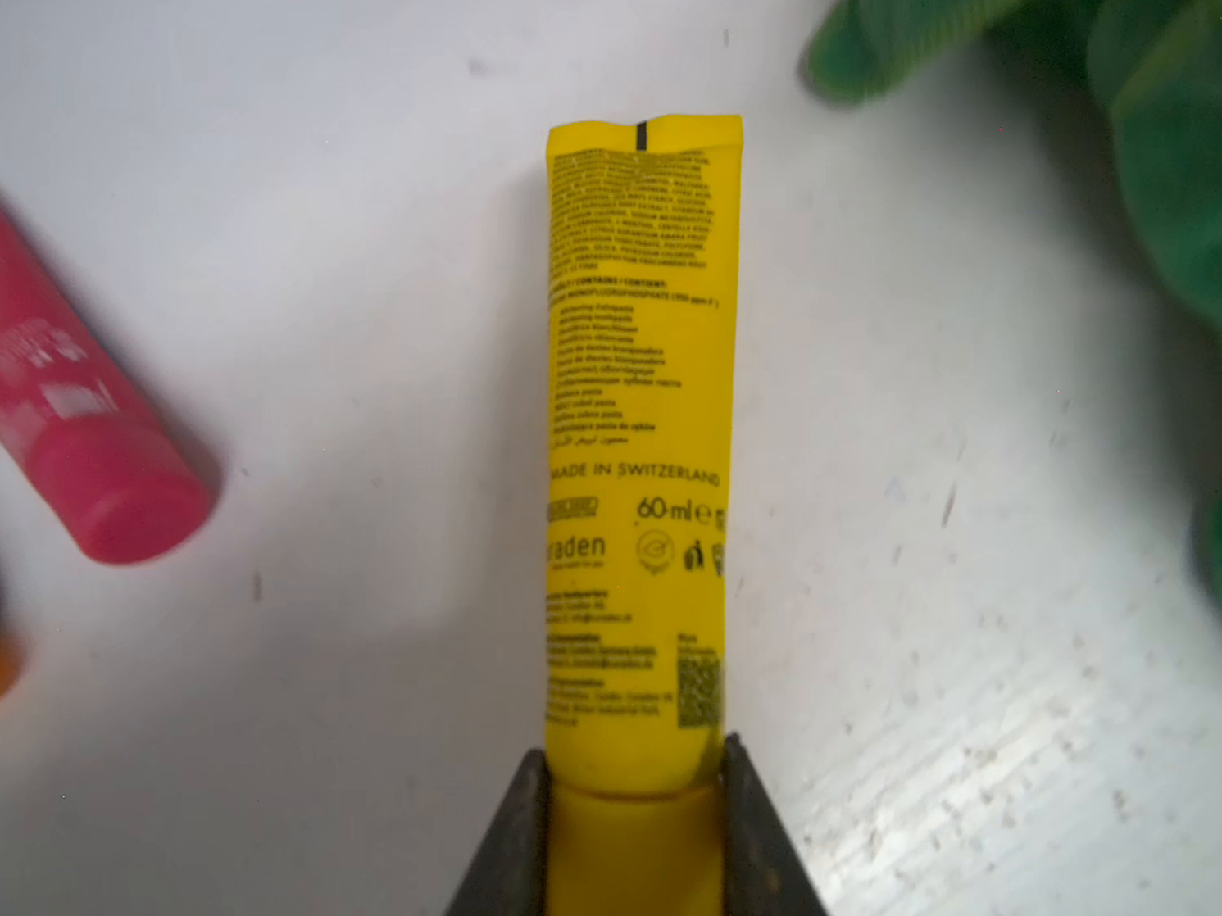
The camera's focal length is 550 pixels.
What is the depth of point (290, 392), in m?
0.16
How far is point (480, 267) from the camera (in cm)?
16.4
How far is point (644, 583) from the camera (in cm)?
8.8
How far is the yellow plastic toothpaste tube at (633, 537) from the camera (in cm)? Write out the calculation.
Real size ~ 3.0 cm
Edges: (547, 537), (726, 538)
Size in the image = sqrt((726 - 547)**2 + (538 - 537)**2) = 179 px
Distance from the camera = focal length * real size / size in the image = 550 * 3.0 / 179 = 9.2 cm
